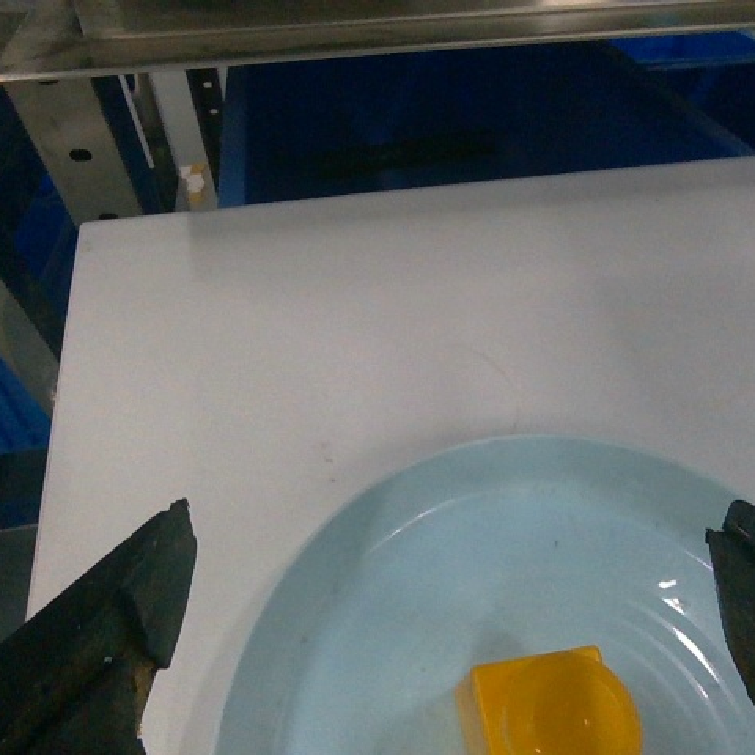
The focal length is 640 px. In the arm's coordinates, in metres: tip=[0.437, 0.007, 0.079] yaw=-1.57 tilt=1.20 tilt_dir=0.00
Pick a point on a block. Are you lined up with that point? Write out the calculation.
Block: at (552, 710)
Going straight down, the gripper lands at: (428, 687)
Error right in the image ≈ 0.022 m
Error up in the image ≈ -0.016 m
Image right, in the arm's axes = (cos(yaw), sin(yaw)) = (cos(-1.57), sin(-1.57)) = (0.001, -1.000)
Image up, in the arm's axes = (-sin(yaw), cos(yaw)) = (1.000, 0.001)
Move = error right × image right + error up × image up = 0.022 × (0.001, -1.000) + (-0.016) × (1.000, 0.001) = (-0.016, -0.022) m
New position = tip + move = (0.437, 0.007) + (-0.016, -0.022) = (0.421, -0.015) m
Length of the move = √((-0.016)² + (-0.022)²) = 0.027 m
Lined up (within 0.02 m)? 0.027 ≥ 0.02, so no
